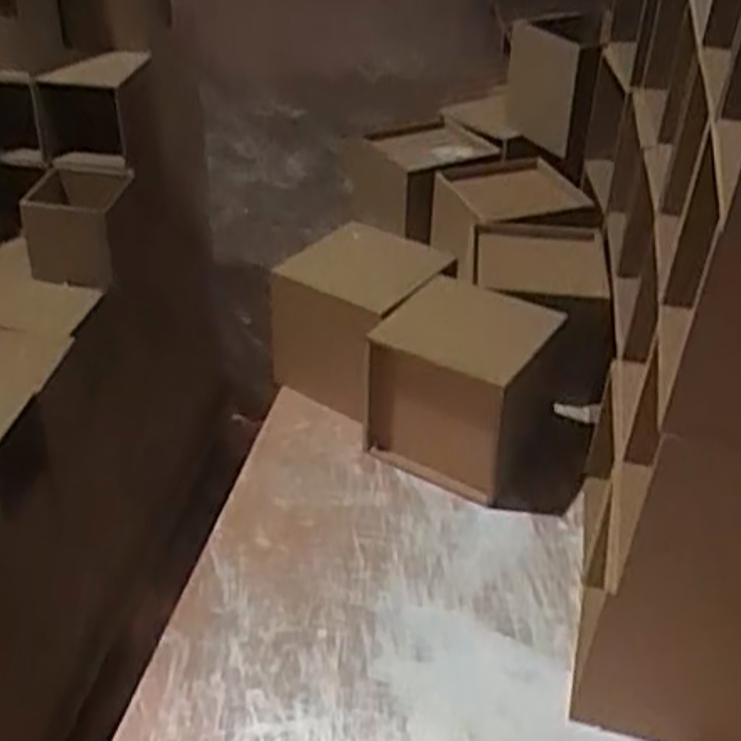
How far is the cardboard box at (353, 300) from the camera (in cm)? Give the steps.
Endpoints: (389, 232), (294, 391)
True span ≈ 15.6 cm
Apparent span = √((389 − 294)² + (391 − 232)²) = 185 px
Focal length ≈ 980 px
Depth = focal length × true span ÷ apparent span = 980 × 15.6 ÷ 185 = 82.6 cm
